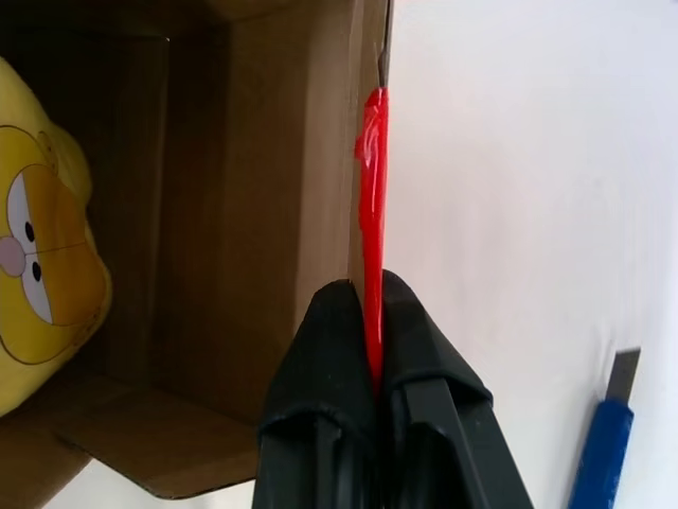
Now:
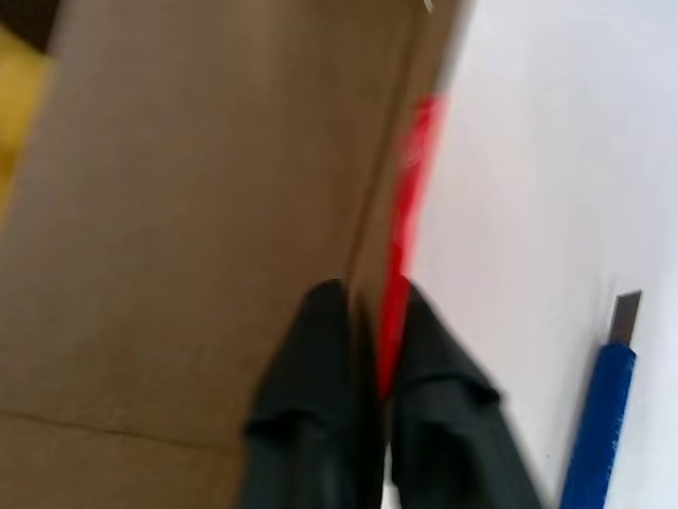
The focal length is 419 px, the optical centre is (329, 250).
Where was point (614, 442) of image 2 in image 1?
[610, 501]
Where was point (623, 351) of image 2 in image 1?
[621, 410]
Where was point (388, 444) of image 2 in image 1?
on the gripper
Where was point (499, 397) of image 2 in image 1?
on the gripper
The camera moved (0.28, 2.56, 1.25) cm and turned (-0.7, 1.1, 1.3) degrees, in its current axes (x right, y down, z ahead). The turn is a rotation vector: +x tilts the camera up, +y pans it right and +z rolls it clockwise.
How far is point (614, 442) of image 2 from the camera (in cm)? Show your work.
Same point in image 1: (610, 501)
Lens distortion: too large to triangulate
Estimated depth ≈ 18.2 cm
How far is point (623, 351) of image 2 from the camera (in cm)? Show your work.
Same point in image 1: (621, 410)
Lens distortion: too large to triangulate
Estimated depth ≈ 19.5 cm
